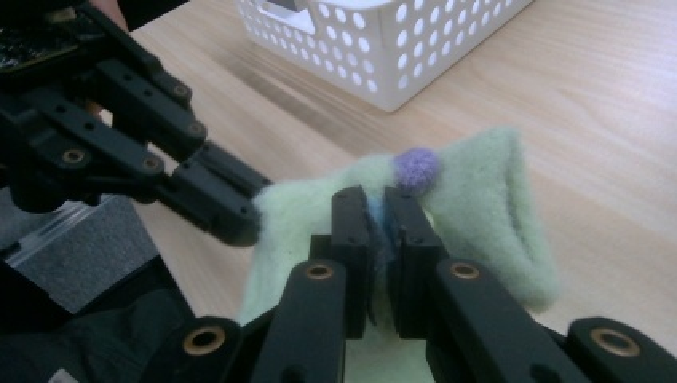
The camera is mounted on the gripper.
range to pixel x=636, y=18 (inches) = 10
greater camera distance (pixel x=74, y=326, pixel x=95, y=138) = pixel x=74, y=326
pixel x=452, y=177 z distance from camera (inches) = 5
